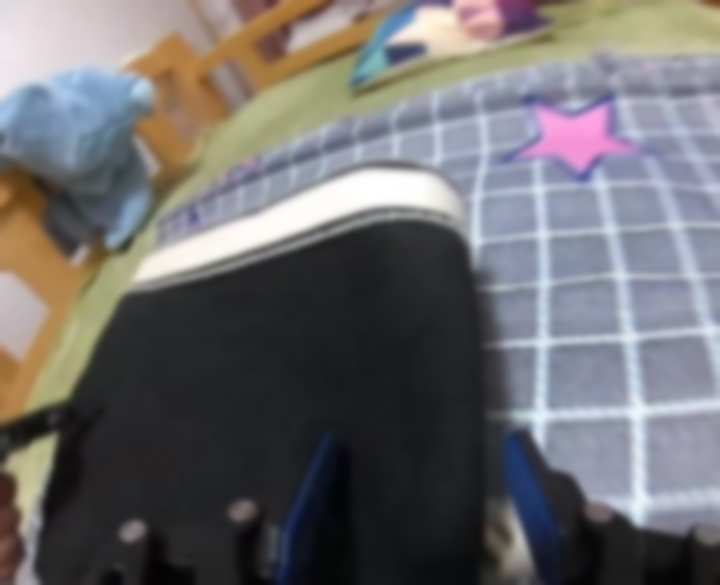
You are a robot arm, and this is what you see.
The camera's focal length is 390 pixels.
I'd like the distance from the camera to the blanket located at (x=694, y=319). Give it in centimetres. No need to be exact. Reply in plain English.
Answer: The z-distance from the camera to the blanket located at (x=694, y=319) is 13cm.
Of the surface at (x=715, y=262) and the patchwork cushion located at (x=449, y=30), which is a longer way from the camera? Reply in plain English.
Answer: Of the surface at (x=715, y=262) and the patchwork cushion located at (x=449, y=30), the one farther from the camera is the patchwork cushion located at (x=449, y=30).
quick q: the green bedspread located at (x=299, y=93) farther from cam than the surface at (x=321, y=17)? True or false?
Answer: False
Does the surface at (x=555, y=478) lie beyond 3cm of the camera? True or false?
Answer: True
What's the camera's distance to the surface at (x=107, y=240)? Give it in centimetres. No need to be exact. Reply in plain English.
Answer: The surface at (x=107, y=240) is at a depth of 73cm.
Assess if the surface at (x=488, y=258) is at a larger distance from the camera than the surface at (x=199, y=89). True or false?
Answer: False
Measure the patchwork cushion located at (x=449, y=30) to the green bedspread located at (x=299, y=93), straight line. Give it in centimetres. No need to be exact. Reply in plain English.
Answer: Measured point to point, the patchwork cushion located at (x=449, y=30) and the green bedspread located at (x=299, y=93) are 42cm apart.
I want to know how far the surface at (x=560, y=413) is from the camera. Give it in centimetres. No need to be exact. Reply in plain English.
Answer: In this image, the depth of the surface at (x=560, y=413) is roughly 14cm.
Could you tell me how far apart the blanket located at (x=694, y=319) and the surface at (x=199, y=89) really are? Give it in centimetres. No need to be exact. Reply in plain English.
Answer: Between the blanket located at (x=694, y=319) and the surface at (x=199, y=89), the distance is 131cm.
